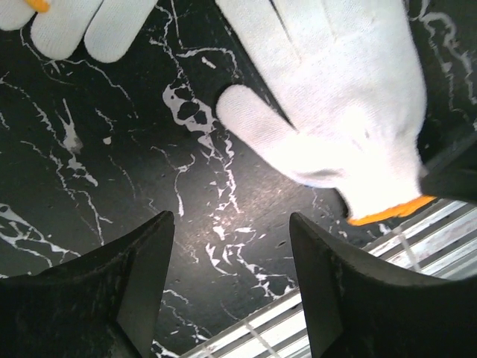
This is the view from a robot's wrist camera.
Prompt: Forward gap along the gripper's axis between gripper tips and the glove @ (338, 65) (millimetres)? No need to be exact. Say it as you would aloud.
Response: one hundred sixteen millimetres

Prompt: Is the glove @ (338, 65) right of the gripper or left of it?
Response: right

